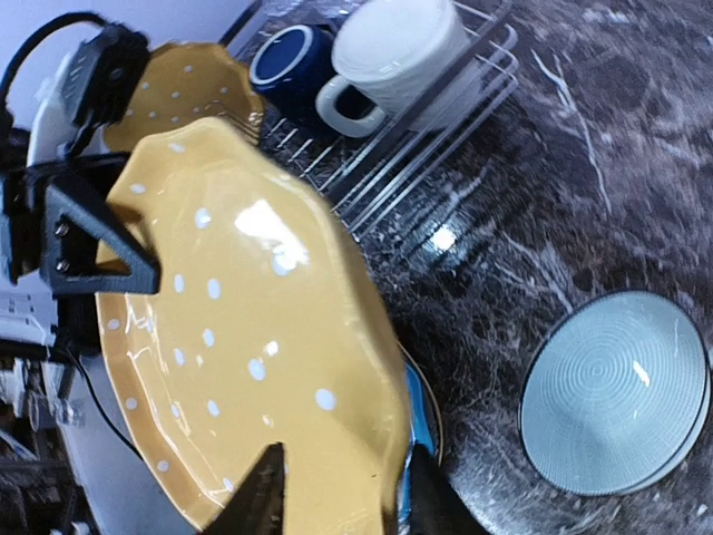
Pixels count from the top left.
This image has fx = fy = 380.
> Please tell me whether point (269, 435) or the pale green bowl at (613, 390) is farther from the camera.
pale green bowl at (613, 390)
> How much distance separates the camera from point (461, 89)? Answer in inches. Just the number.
9.3
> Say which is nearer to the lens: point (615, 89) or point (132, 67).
point (132, 67)
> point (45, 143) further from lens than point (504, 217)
No.
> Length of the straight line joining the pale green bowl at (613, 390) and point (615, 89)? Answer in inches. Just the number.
9.4
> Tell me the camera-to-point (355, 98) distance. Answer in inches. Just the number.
11.9
